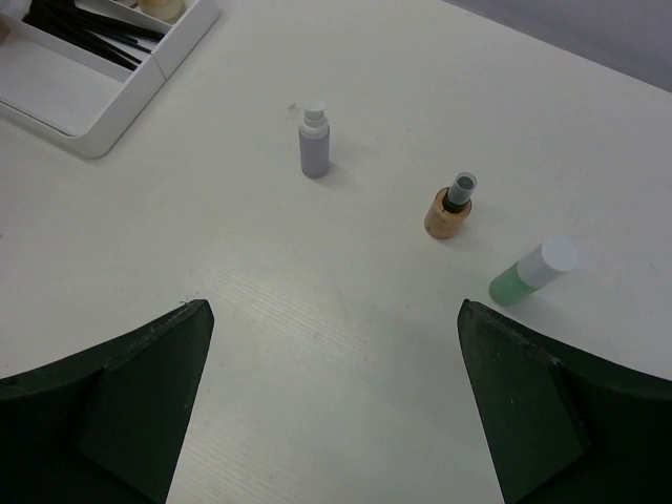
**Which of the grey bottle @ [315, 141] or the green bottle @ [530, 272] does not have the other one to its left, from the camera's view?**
the grey bottle

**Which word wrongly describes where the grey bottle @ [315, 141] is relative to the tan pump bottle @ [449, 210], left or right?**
right

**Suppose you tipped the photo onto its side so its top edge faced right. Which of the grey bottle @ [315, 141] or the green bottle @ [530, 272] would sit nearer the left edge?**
the green bottle

